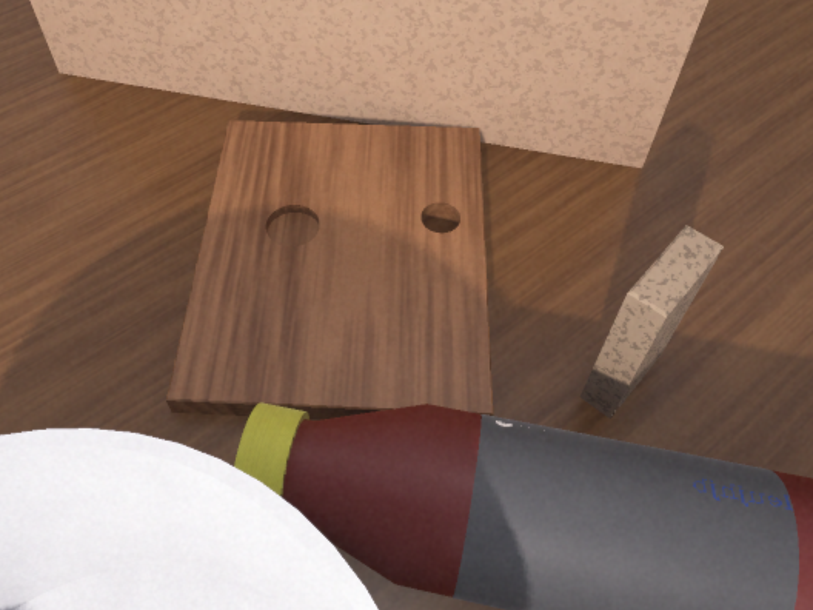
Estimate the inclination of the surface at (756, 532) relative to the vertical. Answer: 86°.
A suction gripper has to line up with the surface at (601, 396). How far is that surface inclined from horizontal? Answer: 90°.
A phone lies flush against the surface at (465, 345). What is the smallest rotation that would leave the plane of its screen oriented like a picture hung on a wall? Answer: 90°.
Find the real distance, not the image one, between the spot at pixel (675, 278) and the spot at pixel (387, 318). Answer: 0.092 m.
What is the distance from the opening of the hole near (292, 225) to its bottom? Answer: 0.004 m.
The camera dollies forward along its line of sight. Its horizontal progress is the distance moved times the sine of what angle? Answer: 33°.
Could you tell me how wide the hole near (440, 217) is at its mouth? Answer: 0.014 m.
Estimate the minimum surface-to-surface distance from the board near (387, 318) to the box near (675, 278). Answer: 0.029 m.
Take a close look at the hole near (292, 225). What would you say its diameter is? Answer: 0.019 m.
